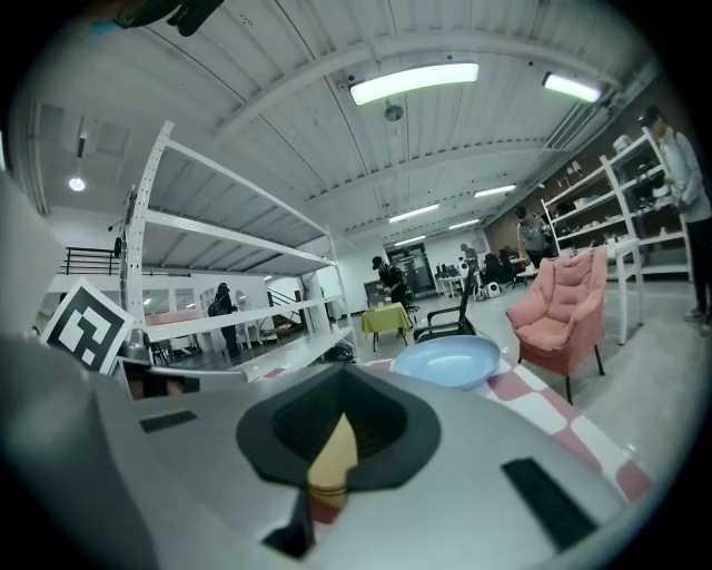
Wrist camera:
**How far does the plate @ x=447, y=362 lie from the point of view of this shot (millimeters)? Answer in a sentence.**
Measured from the camera, the plate @ x=447, y=362 is 367 mm away.

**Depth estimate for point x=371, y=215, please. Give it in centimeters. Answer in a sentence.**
Point x=371, y=215 lies at roughly 413.2 cm from the camera.

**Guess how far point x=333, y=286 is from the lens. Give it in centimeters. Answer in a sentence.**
Point x=333, y=286 lies at roughly 494.9 cm from the camera.

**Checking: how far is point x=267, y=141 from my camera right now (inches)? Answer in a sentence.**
Point x=267, y=141 appears at a camera distance of 59.4 in.

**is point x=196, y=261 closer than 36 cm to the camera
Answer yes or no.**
no

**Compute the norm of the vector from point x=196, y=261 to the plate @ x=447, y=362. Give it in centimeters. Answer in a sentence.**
From point x=196, y=261 to the plate @ x=447, y=362 it is 141.9 cm.

